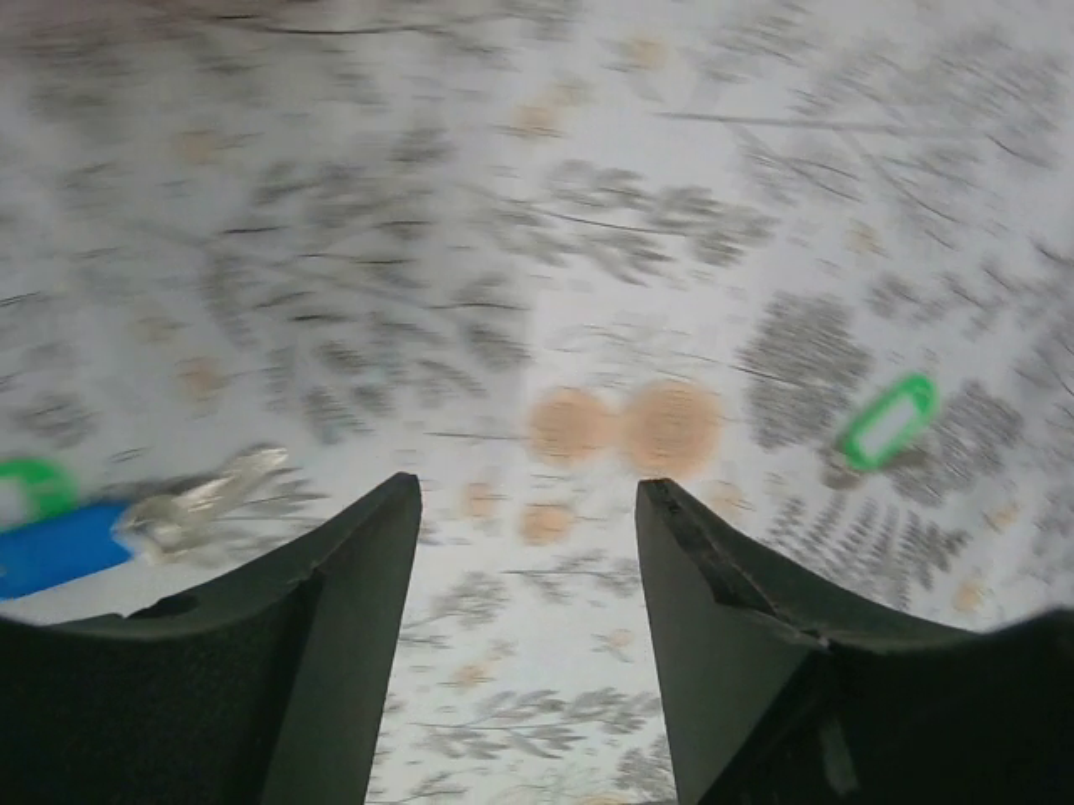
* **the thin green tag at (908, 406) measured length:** 0.05 m.
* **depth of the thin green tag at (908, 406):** 0.27 m.
